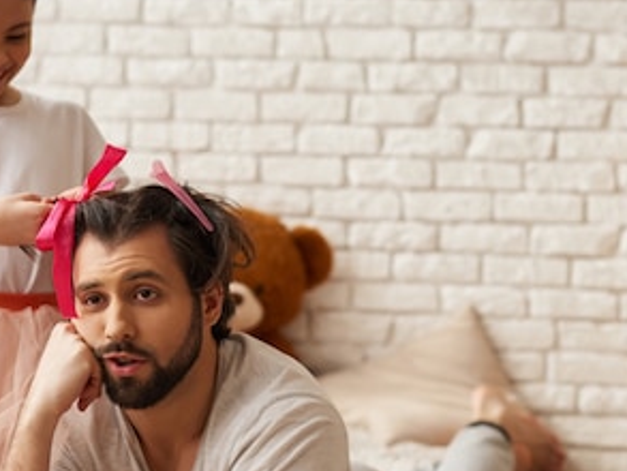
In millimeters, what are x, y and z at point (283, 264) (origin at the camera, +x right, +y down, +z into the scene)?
(-67, 65, 3407)

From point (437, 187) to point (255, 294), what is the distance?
20.4 inches

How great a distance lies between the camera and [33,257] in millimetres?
2079

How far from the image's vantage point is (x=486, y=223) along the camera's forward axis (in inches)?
140

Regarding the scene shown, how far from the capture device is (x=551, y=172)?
11.6 feet

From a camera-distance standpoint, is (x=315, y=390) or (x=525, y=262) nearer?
(x=315, y=390)

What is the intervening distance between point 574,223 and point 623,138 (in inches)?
8.8

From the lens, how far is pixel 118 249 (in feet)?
5.91

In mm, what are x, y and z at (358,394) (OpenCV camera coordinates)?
(101, 358, 3413)

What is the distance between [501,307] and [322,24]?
0.79 metres

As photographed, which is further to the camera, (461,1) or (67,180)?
(461,1)

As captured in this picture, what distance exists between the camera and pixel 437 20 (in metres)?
3.57

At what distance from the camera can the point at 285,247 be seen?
3.42 meters

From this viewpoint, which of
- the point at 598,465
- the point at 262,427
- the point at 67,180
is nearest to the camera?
the point at 262,427

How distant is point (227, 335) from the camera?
1.99 m

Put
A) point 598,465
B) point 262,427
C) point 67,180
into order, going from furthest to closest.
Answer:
1. point 598,465
2. point 67,180
3. point 262,427

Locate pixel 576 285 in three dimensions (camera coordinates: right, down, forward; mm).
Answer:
(606, 116, 3507)

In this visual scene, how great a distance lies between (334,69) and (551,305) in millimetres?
749

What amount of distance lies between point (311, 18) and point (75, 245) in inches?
73.7

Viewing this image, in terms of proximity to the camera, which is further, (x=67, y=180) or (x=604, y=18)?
(x=604, y=18)

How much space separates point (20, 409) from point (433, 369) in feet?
5.32

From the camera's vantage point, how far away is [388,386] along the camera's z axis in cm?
345

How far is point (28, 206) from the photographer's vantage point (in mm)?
1865
